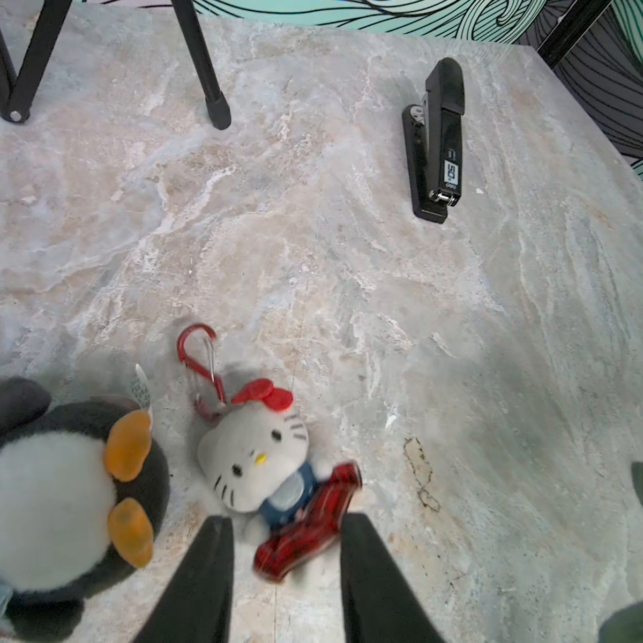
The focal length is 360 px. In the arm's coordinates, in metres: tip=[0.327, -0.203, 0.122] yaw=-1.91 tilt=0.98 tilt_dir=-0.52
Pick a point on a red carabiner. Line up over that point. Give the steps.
Red carabiner: at (187, 360)
Where the gripper would land: (231, 532)
Offset right in the picture ≈ -0.034 m
Offset up in the picture ≈ 0.090 m
Picture right, in the arm's axes = (cos(yaw), sin(yaw)) = (cos(-1.91), sin(-1.91)) = (-0.333, -0.943)
Picture up, in the arm's axes = (-sin(yaw), cos(yaw)) = (0.943, -0.333)
Move = offset right · picture right + offset up · picture up = -0.034 · (-0.333, -0.943) + 0.090 · (0.943, -0.333) = (0.096, 0.002) m
New position = tip + move = (0.327, -0.203) + (0.096, 0.002) = (0.423, -0.201) m
Length of the move = √(0.096² + 0.002²) = 0.096 m
Lined up to begin with (within 0.02 m)? 0.096 ≥ 0.02, so no
